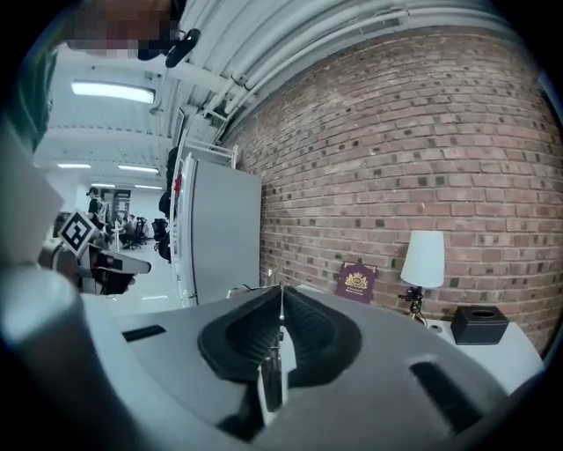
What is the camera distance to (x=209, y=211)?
2.419 ft

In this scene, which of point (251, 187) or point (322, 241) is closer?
point (322, 241)

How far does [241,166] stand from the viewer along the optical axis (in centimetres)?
142.0

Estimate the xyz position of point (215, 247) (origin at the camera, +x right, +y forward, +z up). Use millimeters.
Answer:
(-421, 767, -154)

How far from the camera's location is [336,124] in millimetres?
653

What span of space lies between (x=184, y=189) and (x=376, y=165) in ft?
3.290

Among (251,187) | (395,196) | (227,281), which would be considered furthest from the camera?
(251,187)

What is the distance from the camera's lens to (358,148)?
58.0 cm

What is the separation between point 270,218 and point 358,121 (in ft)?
2.855

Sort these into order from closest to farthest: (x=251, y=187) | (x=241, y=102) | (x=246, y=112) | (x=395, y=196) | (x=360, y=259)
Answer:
(x=395, y=196), (x=360, y=259), (x=251, y=187), (x=241, y=102), (x=246, y=112)

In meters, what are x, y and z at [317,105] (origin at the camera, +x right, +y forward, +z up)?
(0.235, 0.736, 0.821)

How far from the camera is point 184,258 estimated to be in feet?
2.046

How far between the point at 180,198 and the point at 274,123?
1000 millimetres

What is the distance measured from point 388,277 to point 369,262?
11.2cm

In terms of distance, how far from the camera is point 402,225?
0.453 metres

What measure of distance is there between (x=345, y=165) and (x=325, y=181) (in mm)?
139

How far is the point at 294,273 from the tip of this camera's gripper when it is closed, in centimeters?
81.2

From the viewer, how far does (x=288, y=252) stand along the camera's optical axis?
0.898 m

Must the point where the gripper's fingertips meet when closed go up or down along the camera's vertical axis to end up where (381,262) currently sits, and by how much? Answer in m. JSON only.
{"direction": "down", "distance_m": 0.131}

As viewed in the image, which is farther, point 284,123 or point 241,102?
point 241,102

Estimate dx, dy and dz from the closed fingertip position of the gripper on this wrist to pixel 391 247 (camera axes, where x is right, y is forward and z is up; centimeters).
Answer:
(47.8, 37.7, -5.9)

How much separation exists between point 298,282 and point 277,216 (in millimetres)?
490

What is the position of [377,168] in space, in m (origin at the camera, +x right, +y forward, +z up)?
(0.443, 0.522, 0.253)

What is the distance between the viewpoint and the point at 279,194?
38.45 inches

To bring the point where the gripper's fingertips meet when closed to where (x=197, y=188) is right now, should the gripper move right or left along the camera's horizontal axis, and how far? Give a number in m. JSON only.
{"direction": "left", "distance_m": 0.491}

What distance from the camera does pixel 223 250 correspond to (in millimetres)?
800

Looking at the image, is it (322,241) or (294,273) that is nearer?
(322,241)
